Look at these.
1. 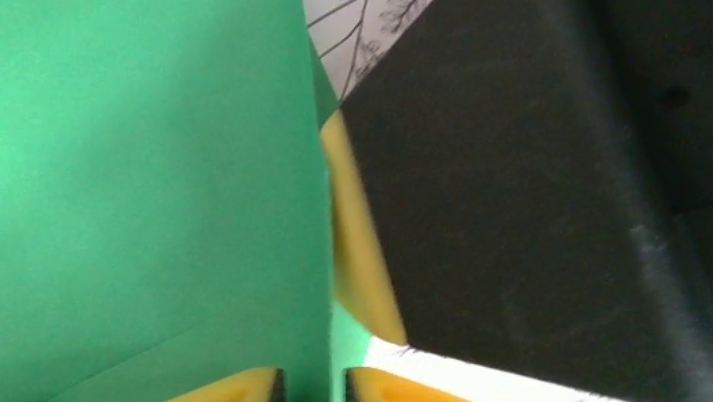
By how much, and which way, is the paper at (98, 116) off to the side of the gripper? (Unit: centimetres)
4.5cm left.
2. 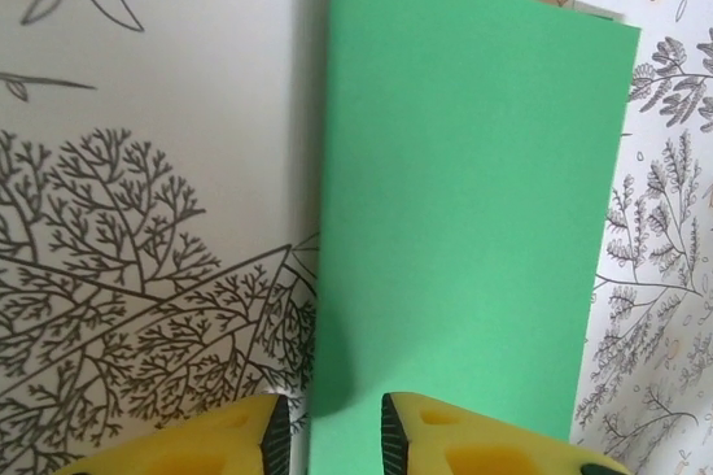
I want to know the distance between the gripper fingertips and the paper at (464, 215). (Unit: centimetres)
About 5.1cm.
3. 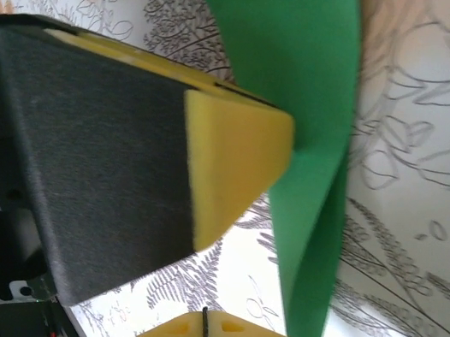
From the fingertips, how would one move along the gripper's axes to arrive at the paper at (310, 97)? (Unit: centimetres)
2.9cm right; 5.8cm up; 2.5cm forward.
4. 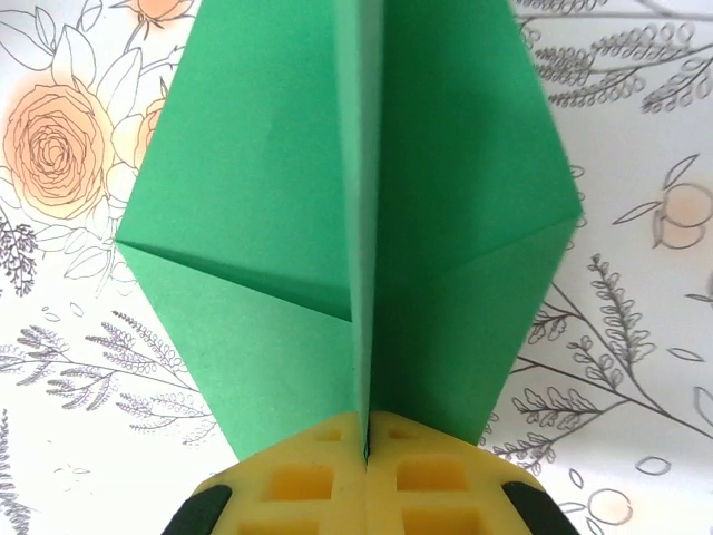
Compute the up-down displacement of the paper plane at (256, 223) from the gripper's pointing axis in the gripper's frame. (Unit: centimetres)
4.3cm up.
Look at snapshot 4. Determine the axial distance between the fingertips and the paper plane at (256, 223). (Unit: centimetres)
About 1.3cm.
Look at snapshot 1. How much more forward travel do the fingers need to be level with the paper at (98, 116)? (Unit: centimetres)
About 3.5cm.
